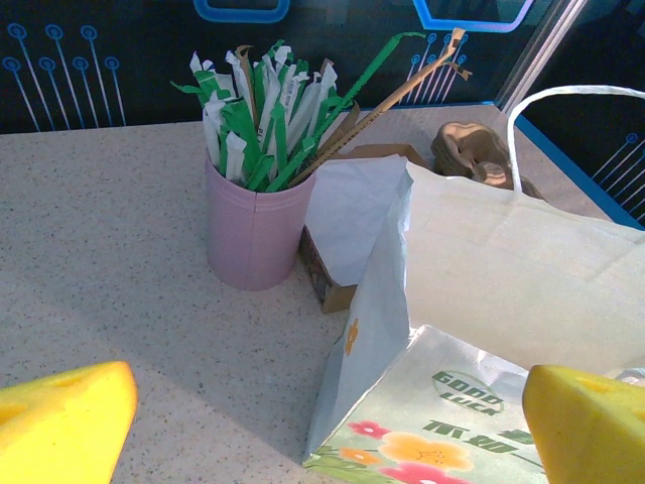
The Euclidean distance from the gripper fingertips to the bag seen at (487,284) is 223 millimetres.
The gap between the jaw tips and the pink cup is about 276 millimetres.
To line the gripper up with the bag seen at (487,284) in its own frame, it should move 114 millimetres to the right and 83 millimetres down.
